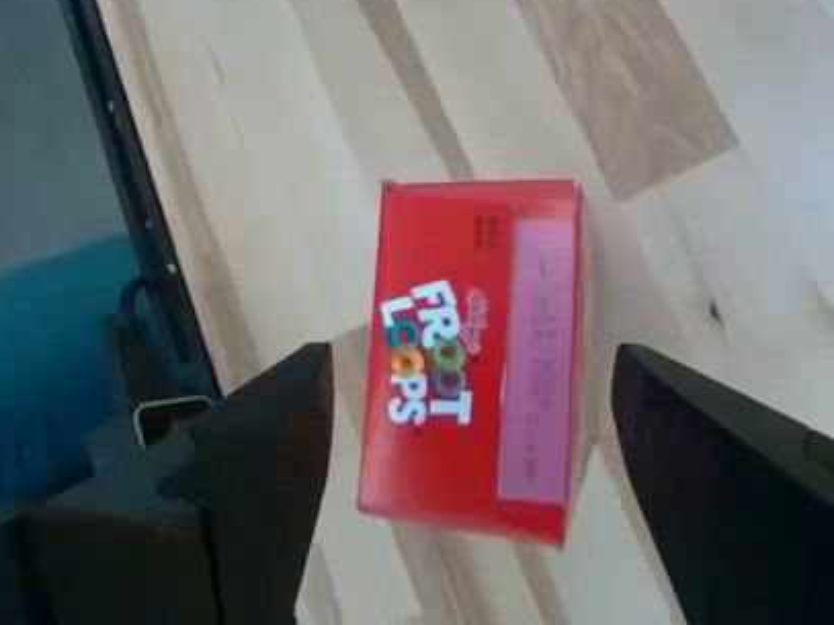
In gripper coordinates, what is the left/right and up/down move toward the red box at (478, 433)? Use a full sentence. Aligning the claw with the red box at (478, 433) in the gripper frame takes 0.002 metres right and 0.022 metres down.
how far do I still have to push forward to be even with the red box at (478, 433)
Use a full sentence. The forward offset of the red box at (478, 433) from the gripper's fingertips along the gripper's pointing direction is 0.015 metres.
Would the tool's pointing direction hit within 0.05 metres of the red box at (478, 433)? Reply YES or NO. YES
